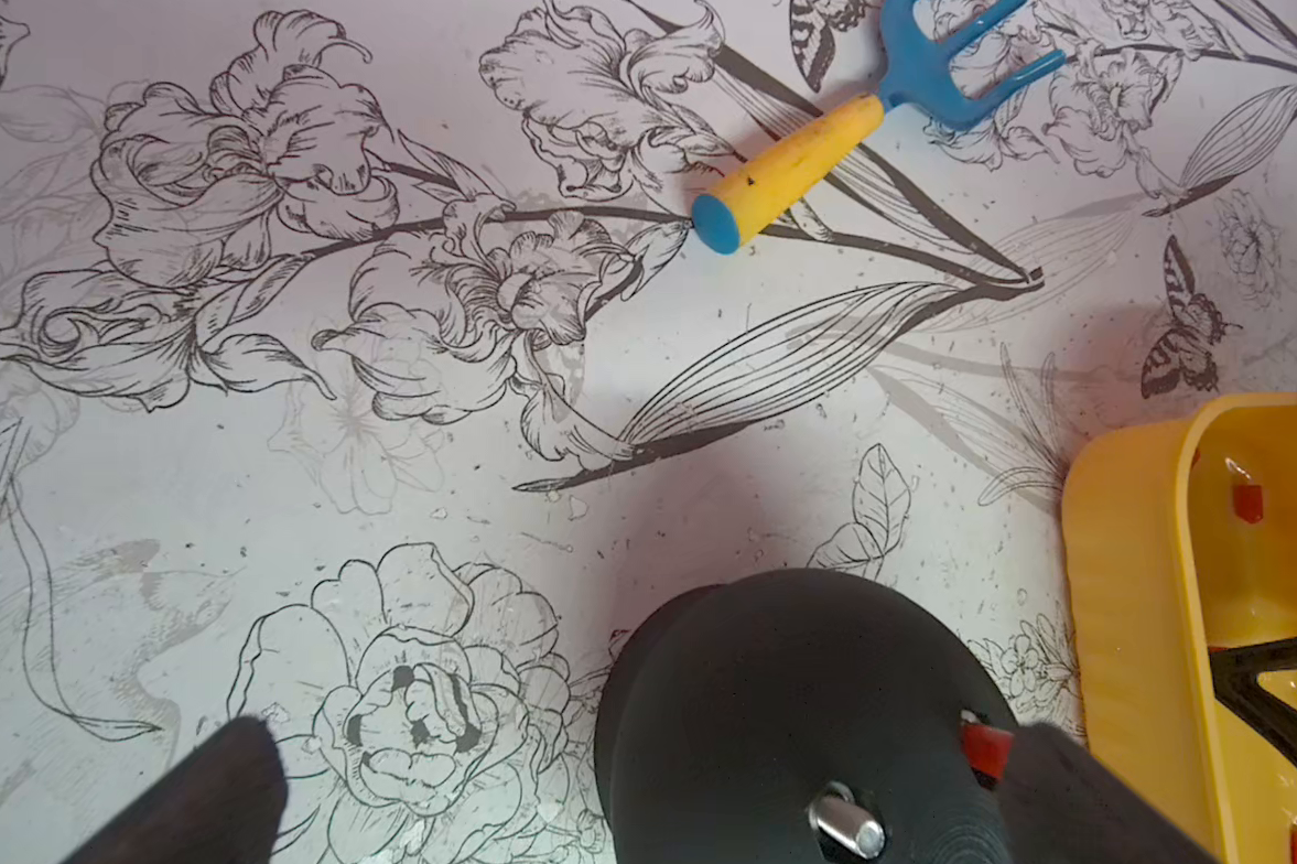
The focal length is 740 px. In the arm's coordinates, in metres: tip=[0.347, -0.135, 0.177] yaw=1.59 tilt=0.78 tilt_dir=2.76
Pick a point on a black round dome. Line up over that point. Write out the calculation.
Black round dome: at (787, 684)
Where the gripper would land: (466, 623)
Offset right in the picture ≈ 0.064 m
Offset up in the picture ≈ -0.007 m
Picture right, in the arm's axes = (cos(yaw), sin(yaw)) = (cos(1.59), sin(1.59)) = (-0.019, 1.000)
Picture up, in the arm's axes = (-sin(yaw), cos(yaw)) = (-1.000, -0.019)
Move = offset right × picture right + offset up × picture up = 0.064 × (-0.019, 1.000) + (-0.007) × (-1.000, -0.019) = (0.006, 0.064) m
New position = tip + move = (0.347, -0.135) + (0.006, 0.064) = (0.353, -0.071) m
Length of the move = √(0.006² + 0.064²) = 0.064 m
Lined up before moving (within 0.02 m)? 0.064 ≥ 0.02, so no
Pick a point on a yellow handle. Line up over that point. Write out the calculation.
Yellow handle: at (780, 175)
Where the gripper would land: (466, 623)
Offset right in the picture ≈ 0.112 m
Offset up in the picture ≈ 0.157 m
Picture right, in the arm's axes = (cos(yaw), sin(yaw)) = (cos(1.59), sin(1.59)) = (-0.019, 1.000)
Picture up, in the arm's axes = (-sin(yaw), cos(yaw)) = (-1.000, -0.019)
Move = offset right × picture right + offset up × picture up = 0.112 × (-0.019, 1.000) + 0.157 × (-1.000, -0.019) = (-0.159, 0.109) m
New position = tip + move = (0.347, -0.135) + (-0.159, 0.109) = (0.188, -0.026) m
Length of the move = √((-0.159)² + 0.109²) = 0.193 m
Lined up before moving (within 0.02 m)? 0.193 ≥ 0.02, so no
